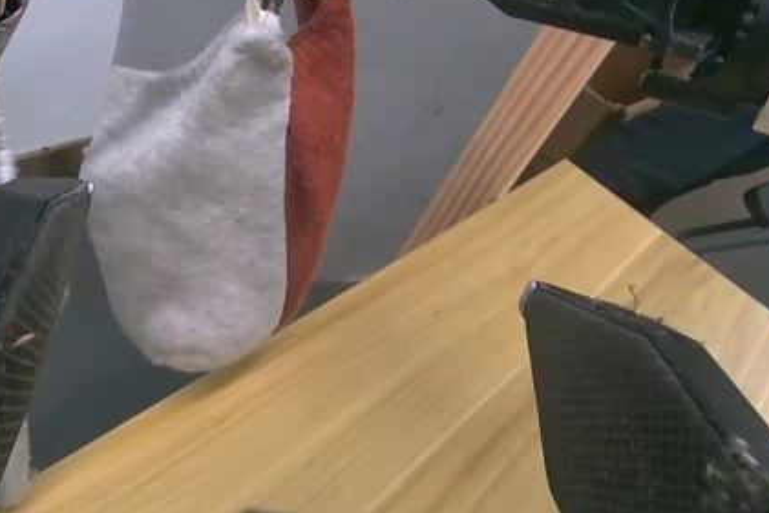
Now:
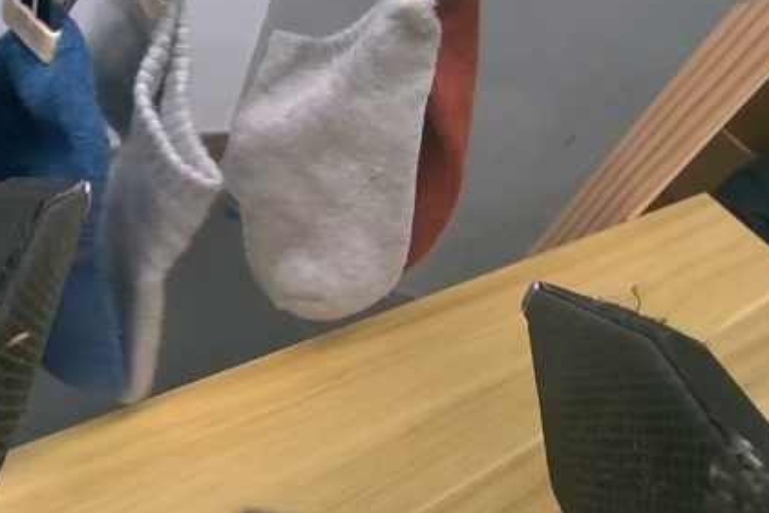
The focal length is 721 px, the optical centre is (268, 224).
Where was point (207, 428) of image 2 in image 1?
[88, 506]
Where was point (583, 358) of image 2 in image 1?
on the gripper
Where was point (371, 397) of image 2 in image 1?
[261, 436]
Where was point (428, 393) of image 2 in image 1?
[319, 420]
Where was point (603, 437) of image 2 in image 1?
on the gripper
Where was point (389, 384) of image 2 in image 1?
[278, 418]
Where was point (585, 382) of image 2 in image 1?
on the gripper
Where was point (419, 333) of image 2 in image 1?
[302, 356]
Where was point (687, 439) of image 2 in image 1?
on the gripper
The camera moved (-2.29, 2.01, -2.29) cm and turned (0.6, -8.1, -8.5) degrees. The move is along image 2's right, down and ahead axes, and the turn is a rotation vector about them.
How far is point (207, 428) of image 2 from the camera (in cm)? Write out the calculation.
Same point in image 1: (88, 506)
Lens distortion: small
Corrected for the turn = (88, 506) rotated by (-0.6, 8.1, 8.5) degrees = (154, 485)
Shift in y = 485 - 428 = 57 px
Pixels from centre = 485 - 224 = 261 px
Depth = (focal length * move down - pixels from centre * move ahead) / shift = (721 * 2.01 - 261 * (-2.29)) / 57 = (1449.21 - (-597.69)) / 57 = 2046.9 / 57 = 35.9 cm
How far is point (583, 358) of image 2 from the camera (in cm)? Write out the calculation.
Same point in image 1: it moves with the camera, so can't triangulate
Estimated depth ~ 9.1 cm
